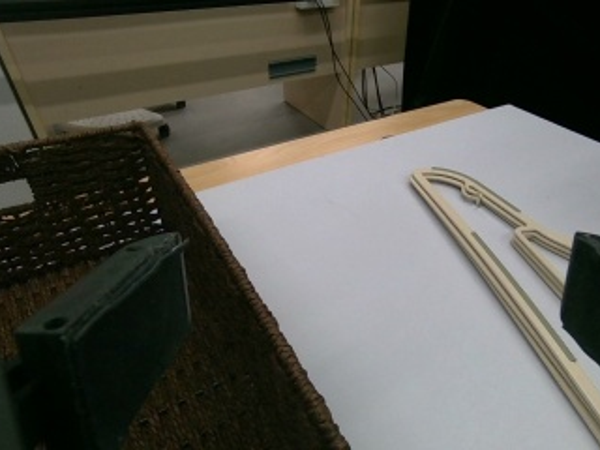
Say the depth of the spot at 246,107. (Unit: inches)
Roughly 85.9 inches
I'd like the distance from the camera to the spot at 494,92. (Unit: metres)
Roughly 1.247 metres
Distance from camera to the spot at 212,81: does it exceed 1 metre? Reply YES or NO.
YES
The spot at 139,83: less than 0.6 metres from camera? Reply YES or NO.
NO
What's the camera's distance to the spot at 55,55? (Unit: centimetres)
Roughly 122.8 centimetres
